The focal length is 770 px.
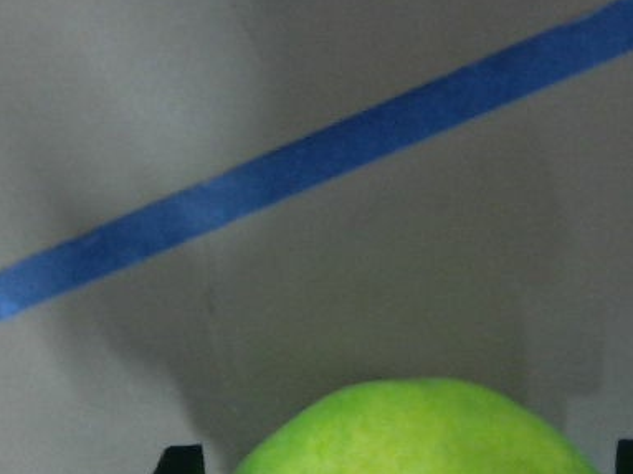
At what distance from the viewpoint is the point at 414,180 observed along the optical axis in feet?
0.526

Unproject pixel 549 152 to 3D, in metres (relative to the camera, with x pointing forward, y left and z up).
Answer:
(0.158, -0.049, 0.018)

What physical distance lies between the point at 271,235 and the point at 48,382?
0.206 feet

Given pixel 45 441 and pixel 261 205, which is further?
pixel 45 441

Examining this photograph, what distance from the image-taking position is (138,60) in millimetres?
151

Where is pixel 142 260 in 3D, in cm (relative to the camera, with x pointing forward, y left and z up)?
(16.8, 3.7, -0.5)

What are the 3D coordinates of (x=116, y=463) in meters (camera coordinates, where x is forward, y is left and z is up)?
(0.187, 0.047, -0.054)

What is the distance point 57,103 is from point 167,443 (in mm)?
83

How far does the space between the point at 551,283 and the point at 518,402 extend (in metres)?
0.031

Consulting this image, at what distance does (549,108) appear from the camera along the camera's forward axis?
155mm

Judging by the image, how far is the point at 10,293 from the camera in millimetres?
171

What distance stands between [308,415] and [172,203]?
5.3 cm

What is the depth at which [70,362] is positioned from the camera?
17.7cm

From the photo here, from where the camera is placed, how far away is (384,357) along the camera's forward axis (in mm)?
177

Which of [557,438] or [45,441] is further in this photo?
[45,441]

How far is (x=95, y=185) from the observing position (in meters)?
0.161

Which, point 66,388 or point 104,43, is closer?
point 104,43

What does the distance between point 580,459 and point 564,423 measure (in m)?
0.028

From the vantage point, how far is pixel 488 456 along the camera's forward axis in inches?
5.72

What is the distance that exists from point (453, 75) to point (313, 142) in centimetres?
3.2

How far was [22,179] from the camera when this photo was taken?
161mm
